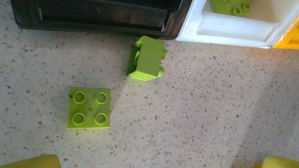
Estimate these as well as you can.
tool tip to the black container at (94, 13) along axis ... 0.084 m
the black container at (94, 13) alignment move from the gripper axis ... 0.047 m to the left, 0.057 m up
